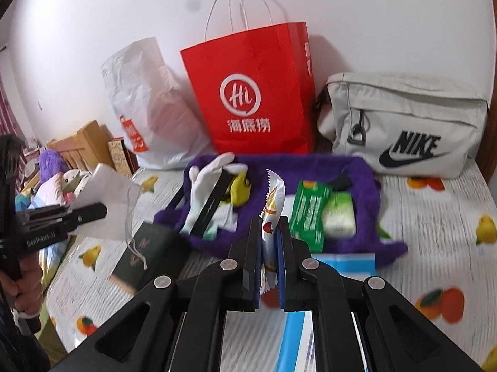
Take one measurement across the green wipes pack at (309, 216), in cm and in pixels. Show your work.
Real span ≈ 4.1 cm
Edges: (291, 213), (320, 218)
Span in pixels = √((320 − 291)² + (218 − 213)²) = 29 px
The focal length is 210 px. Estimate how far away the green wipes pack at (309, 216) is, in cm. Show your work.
Depth = focal length × real span / span in pixels = 210 × 4.1 / 29 = 29.7 cm
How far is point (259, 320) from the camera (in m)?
0.21
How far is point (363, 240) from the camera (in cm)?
24.6
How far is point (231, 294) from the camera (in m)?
0.07
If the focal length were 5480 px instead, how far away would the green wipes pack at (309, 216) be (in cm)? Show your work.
Depth = focal length × real span / span in pixels = 5480 × 4.1 / 29 = 774.8 cm
